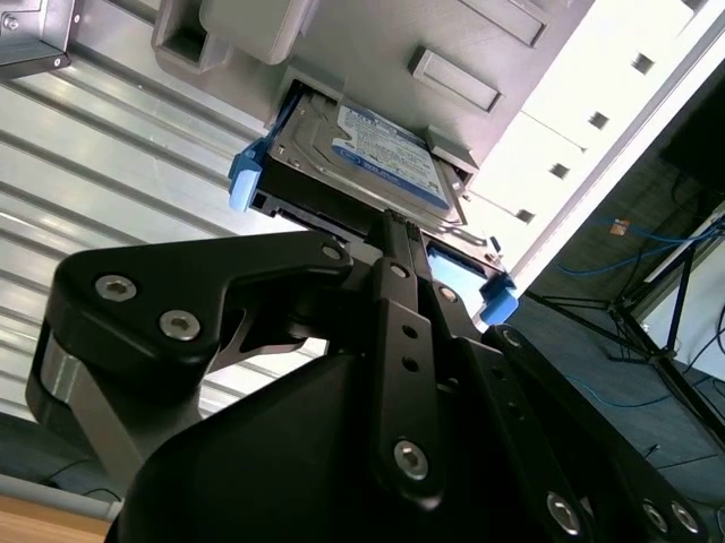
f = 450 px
real distance point (346, 251) to point (675, 136) ... 50.5 inches
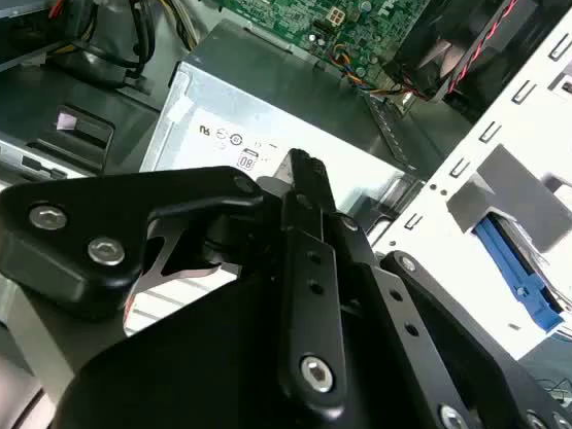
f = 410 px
real distance point (303, 133) to point (19, 168) ... 6.1 inches
